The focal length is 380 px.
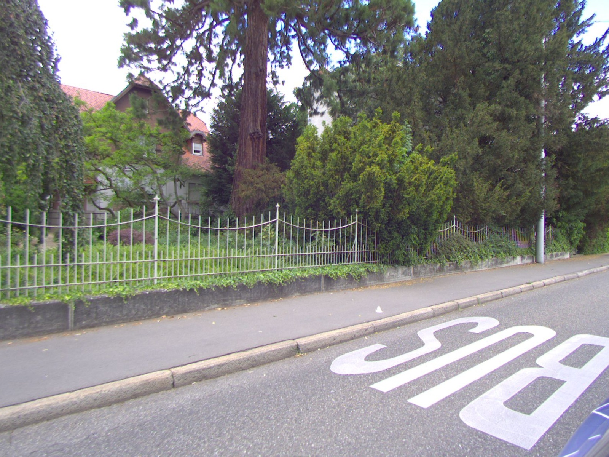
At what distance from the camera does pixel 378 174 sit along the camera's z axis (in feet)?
28.3

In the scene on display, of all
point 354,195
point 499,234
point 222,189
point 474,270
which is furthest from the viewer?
point 222,189

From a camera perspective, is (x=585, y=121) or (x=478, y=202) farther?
(x=585, y=121)

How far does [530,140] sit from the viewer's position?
1311 cm

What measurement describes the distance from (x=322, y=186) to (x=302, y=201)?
29.2 inches

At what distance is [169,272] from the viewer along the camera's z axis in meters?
6.15

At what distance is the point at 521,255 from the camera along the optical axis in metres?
14.4

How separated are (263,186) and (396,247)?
6.75 metres

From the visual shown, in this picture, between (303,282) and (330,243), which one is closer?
(303,282)

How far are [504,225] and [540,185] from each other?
1.94m

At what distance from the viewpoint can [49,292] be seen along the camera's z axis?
5.11 meters

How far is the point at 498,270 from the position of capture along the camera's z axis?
12.0 meters

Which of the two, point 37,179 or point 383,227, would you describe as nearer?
point 37,179

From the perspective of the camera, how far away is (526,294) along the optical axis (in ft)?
29.2

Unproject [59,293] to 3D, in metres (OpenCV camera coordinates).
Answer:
(-3.14, 0.80, 4.82)

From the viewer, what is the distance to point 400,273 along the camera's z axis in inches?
368

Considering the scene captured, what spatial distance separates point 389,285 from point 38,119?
7283 millimetres

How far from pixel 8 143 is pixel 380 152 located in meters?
6.62

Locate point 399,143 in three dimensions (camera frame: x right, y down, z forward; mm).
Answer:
(2314, -1996, 9174)

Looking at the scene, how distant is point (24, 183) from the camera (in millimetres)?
5719

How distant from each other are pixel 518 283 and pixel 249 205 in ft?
40.1

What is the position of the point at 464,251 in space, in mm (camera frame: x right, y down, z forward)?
(4952, 691, 11716)

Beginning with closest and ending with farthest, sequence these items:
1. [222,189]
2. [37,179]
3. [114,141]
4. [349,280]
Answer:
[37,179] → [349,280] → [114,141] → [222,189]
